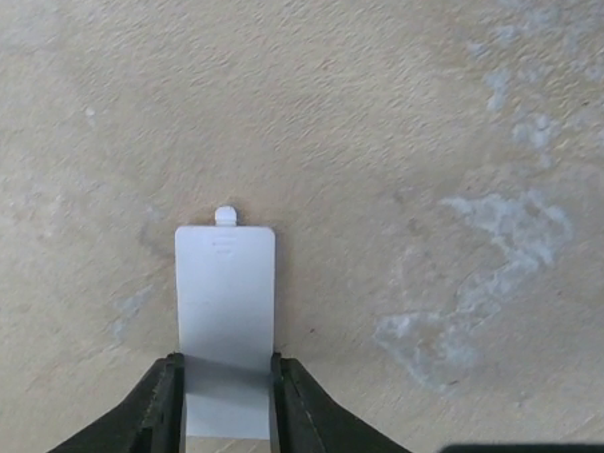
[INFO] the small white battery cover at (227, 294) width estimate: 2.5cm.
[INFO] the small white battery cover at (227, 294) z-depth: 14.5cm.
